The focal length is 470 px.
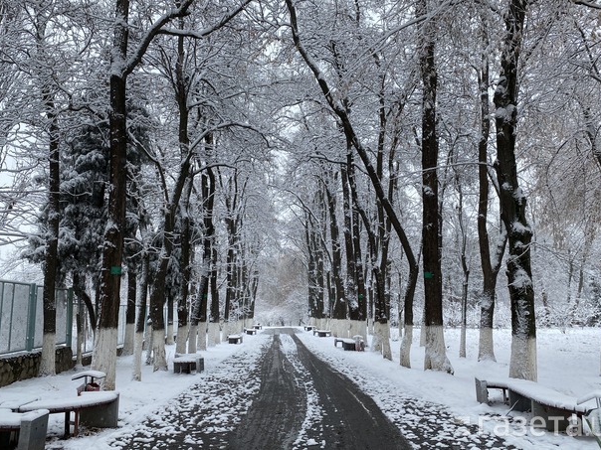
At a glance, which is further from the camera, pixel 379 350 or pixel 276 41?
pixel 379 350

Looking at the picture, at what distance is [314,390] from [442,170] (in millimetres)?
14227

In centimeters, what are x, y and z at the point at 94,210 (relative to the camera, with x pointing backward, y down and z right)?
(-1535, -49, -683)

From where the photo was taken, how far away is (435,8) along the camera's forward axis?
8.47 m

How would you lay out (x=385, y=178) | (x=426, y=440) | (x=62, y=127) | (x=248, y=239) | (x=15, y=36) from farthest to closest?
(x=248, y=239)
(x=385, y=178)
(x=62, y=127)
(x=15, y=36)
(x=426, y=440)

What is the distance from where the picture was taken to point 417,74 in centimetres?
1113

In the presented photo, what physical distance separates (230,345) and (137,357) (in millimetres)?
16910

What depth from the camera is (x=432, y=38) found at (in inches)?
352

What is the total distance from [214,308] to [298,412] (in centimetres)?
1935

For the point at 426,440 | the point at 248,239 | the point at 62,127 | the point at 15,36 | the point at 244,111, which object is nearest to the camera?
the point at 426,440

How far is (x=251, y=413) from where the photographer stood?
8.35 metres

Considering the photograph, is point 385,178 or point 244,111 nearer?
point 244,111

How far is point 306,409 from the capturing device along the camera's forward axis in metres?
8.67

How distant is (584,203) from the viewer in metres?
15.9

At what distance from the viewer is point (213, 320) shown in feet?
86.7

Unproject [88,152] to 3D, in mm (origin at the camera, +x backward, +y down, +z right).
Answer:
(-15284, -2392, -6996)

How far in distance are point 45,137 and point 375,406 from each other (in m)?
10.9

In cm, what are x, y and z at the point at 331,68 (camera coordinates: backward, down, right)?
(-1778, -599, 119)

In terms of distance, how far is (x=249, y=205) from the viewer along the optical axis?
102 ft

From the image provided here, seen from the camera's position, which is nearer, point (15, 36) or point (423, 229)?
point (15, 36)

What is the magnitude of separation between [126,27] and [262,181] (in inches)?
576

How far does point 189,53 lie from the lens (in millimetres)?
14962

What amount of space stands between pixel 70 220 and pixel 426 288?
11.4 meters
